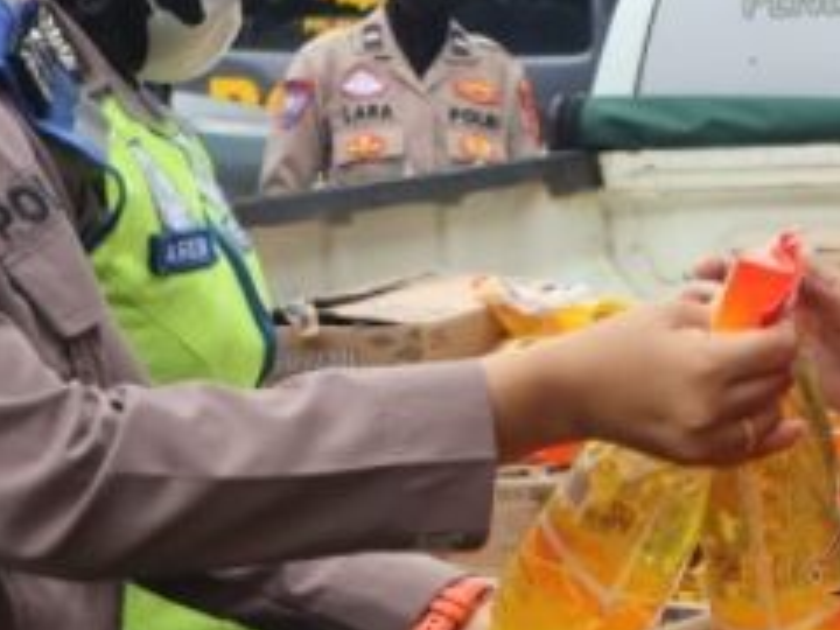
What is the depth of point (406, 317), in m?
3.371
